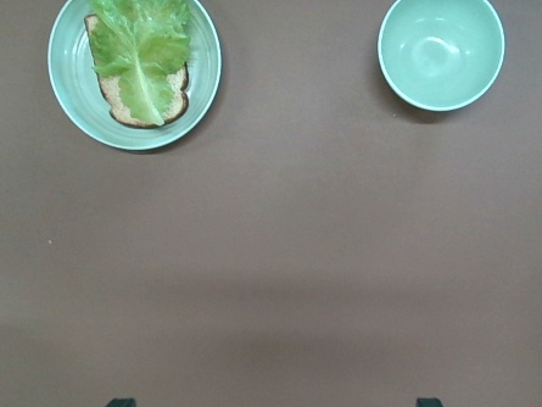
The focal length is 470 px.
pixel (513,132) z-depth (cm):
54.0
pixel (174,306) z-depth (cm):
58.8
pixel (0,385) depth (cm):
61.6
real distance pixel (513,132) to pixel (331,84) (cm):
22.1
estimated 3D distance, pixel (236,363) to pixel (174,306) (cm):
10.5
